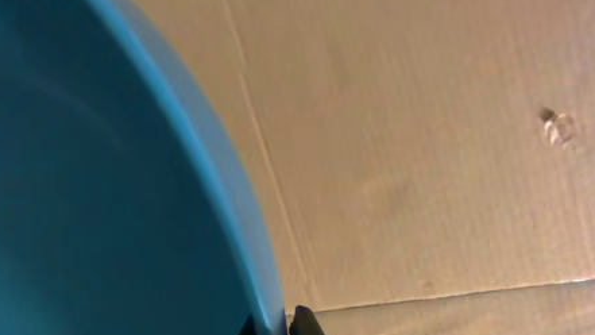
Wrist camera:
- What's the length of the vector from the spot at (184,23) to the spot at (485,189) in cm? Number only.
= 26.0
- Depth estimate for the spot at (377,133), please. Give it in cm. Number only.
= 33.1
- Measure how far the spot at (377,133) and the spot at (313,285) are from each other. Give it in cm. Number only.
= 14.1
